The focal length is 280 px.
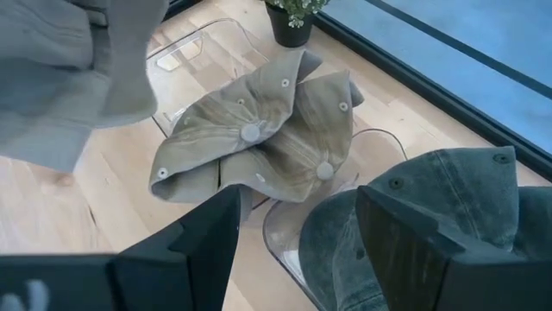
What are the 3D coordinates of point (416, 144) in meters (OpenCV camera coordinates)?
(0.203, -0.014, 0.400)

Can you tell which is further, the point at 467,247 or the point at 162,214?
the point at 162,214

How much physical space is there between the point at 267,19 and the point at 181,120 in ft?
1.194

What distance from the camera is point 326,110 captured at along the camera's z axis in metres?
0.273

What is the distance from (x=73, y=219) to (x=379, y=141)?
44.2 centimetres

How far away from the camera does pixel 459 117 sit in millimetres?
411

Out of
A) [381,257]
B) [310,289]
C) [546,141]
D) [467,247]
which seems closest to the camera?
[467,247]

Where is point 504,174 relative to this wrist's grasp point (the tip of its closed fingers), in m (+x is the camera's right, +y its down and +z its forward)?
(0.129, -0.006, 0.059)

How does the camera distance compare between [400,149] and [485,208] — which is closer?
[485,208]

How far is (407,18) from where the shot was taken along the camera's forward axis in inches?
69.59

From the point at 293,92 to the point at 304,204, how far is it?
0.534 ft

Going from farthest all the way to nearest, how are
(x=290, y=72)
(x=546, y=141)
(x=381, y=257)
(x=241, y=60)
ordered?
(x=546, y=141)
(x=241, y=60)
(x=290, y=72)
(x=381, y=257)

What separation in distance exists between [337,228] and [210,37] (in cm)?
42.9

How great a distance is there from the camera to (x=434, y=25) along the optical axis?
67.72 inches

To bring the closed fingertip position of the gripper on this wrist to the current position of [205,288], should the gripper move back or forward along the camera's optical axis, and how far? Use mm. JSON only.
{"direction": "back", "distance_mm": 41}

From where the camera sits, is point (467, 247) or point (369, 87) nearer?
point (467, 247)

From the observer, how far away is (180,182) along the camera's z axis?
0.234 m

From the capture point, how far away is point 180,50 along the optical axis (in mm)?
524

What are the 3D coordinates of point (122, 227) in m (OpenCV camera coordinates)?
(-0.202, 0.097, 0.369)

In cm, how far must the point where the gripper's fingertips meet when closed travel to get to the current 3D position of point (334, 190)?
27.5

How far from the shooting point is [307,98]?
0.910ft

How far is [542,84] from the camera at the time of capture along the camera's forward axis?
57.47 inches

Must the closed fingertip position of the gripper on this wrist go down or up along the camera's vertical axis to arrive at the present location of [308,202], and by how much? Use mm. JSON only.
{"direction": "down", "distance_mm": 45}

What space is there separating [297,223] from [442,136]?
0.816 ft

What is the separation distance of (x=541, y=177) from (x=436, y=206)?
305mm

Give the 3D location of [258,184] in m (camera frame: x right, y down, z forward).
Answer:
(-0.013, 0.024, 0.219)

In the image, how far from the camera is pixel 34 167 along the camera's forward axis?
0.424 m
